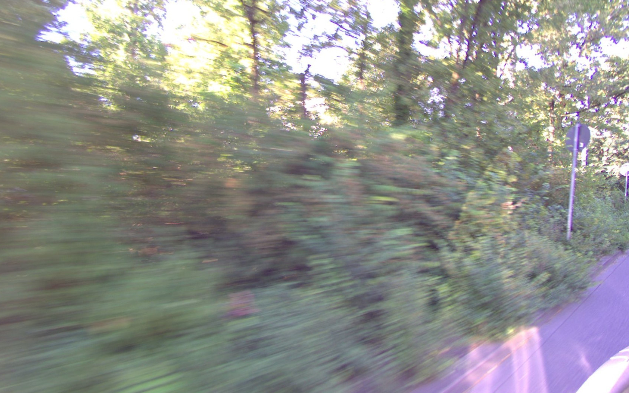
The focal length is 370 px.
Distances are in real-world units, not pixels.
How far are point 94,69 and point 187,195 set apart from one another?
1.36 m

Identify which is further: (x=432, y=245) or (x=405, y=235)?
(x=432, y=245)

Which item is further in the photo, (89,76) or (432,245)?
(432,245)

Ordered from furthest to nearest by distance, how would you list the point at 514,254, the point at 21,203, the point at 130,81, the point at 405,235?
the point at 514,254 > the point at 405,235 > the point at 130,81 > the point at 21,203

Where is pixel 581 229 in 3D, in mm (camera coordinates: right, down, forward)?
(6568, 793, 9306)

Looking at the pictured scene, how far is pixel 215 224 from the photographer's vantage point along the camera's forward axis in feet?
12.3

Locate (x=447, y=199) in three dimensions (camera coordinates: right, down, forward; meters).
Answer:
(1.80, 0.04, 5.07)

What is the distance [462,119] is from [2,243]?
624 centimetres

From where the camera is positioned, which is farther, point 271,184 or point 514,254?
point 514,254

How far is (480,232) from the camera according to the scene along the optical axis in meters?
4.64

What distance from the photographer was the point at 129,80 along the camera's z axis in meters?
3.15

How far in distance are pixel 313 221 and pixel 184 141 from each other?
127 centimetres

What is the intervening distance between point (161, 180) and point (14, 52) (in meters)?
1.43

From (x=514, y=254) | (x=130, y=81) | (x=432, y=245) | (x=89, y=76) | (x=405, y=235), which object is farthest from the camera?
(x=514, y=254)

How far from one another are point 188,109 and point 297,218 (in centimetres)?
154

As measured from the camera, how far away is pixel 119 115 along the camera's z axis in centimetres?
325

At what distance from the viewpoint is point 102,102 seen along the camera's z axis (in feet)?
10.2

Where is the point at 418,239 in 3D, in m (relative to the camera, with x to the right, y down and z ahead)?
(1.26, 0.50, 4.51)

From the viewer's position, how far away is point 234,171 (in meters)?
4.19

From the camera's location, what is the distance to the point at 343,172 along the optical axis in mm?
4102

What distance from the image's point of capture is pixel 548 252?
5.92 m

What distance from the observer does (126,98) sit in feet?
11.7

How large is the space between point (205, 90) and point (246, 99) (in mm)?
384
